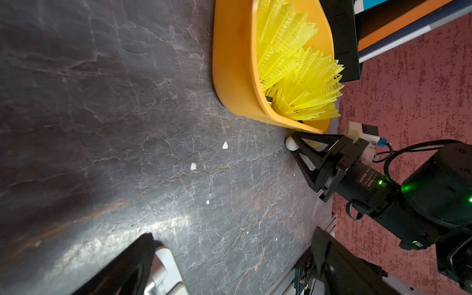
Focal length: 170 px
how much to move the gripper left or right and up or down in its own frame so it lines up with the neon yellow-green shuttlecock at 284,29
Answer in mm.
39 millimeters to the right, 106 millimeters up.

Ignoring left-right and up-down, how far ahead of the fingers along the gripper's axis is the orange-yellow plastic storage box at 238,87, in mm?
Roughly 91 millimeters.

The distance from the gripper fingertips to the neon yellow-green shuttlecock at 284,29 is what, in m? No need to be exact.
Roughly 0.14 meters.

